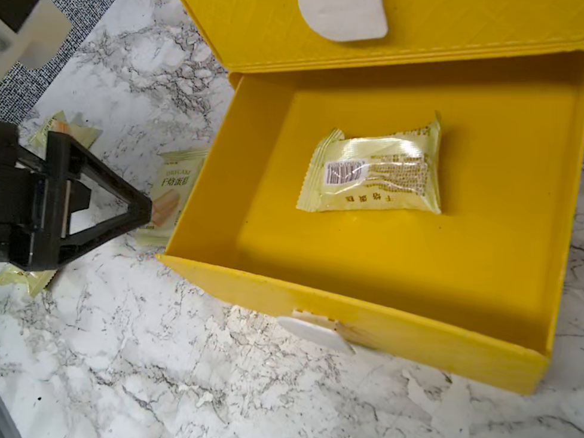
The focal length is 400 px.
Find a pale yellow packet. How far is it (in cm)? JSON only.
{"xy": [367, 172], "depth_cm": 23.7}
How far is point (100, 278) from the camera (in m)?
0.36
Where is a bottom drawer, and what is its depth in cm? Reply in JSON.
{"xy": [439, 290], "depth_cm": 21.7}
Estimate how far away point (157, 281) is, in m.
0.32
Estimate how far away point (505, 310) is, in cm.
19.7
